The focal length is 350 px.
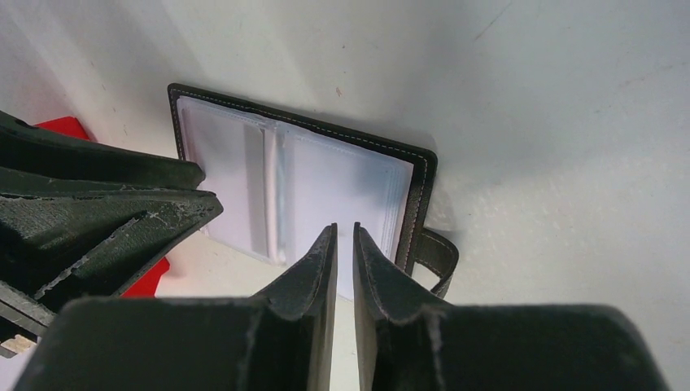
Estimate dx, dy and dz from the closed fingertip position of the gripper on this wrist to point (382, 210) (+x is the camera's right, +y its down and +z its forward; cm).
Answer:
(1.7, -1.0, 1.4)

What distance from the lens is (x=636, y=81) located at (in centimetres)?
10.7

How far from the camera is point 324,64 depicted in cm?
15.3

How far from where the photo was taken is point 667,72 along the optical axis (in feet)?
0.34

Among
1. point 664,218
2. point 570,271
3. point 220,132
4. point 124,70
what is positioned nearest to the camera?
point 664,218

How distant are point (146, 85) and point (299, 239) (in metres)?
0.13

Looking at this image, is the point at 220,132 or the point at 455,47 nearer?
the point at 455,47

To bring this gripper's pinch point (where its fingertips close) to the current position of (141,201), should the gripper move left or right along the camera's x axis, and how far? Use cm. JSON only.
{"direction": "left", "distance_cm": 9.0}

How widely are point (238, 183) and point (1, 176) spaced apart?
9.8 centimetres

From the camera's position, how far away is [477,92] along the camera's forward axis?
0.13 m

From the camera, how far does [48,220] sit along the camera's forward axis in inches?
5.39

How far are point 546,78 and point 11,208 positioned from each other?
0.20 m

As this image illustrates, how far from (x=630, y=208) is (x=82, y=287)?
224mm

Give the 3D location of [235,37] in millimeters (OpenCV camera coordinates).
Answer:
(-54, -76, 168)

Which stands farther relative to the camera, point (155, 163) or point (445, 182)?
point (155, 163)

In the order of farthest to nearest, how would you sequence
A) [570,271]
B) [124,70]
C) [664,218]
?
1. [124,70]
2. [570,271]
3. [664,218]

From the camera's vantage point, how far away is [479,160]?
0.14 m

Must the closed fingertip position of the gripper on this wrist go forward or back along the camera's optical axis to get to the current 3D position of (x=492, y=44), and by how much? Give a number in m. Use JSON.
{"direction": "back", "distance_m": 0.029}

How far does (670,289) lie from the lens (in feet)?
0.43

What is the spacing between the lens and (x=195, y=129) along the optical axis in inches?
7.64

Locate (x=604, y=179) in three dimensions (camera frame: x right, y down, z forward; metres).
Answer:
(0.092, -0.006, 0.124)

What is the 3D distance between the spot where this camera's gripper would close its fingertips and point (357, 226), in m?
0.007

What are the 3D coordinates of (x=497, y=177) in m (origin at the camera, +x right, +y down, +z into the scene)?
(0.061, -0.007, 0.142)

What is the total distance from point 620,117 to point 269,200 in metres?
0.16

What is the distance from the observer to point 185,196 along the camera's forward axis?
16.8cm

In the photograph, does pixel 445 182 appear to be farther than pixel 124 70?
No

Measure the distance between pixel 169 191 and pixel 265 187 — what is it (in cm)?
4.8
